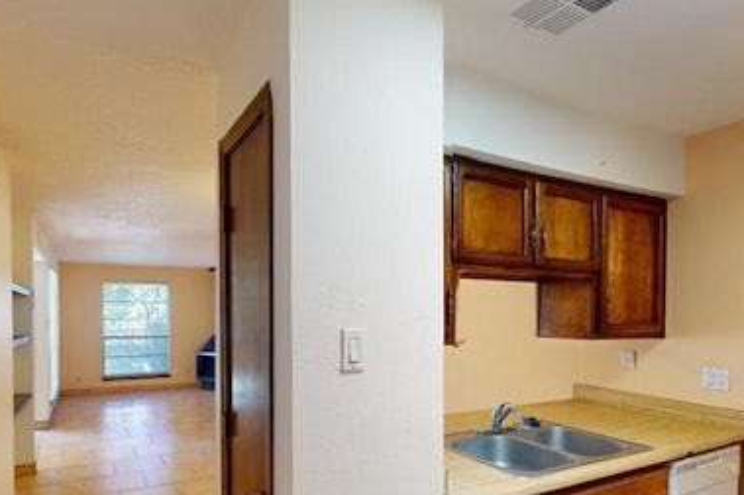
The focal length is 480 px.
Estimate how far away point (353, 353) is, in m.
1.324
